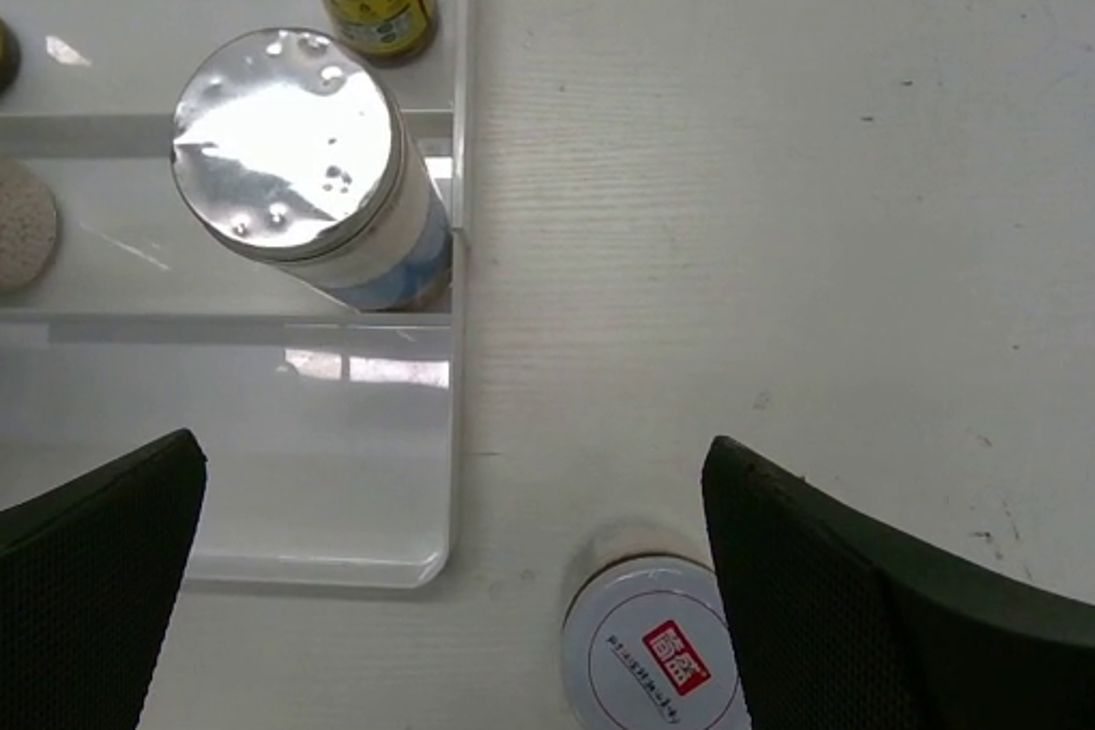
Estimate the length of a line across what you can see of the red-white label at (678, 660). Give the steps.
True span ≈ 2.1 cm
Endpoints: (657, 629), (697, 687)
Apparent span = √((697 − 657)² + (687 − 629)²) = 70 px
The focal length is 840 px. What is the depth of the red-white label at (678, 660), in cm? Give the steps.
Depth = focal length × true span ÷ apparent span = 840 × 2.1 ÷ 70 = 25.2 cm
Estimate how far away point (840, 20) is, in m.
0.35
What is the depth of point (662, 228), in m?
0.35
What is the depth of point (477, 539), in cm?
34.9
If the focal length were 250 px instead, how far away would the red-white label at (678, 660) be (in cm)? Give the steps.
Depth = focal length × true span ÷ apparent span = 250 × 2.1 ÷ 70 = 7.5 cm
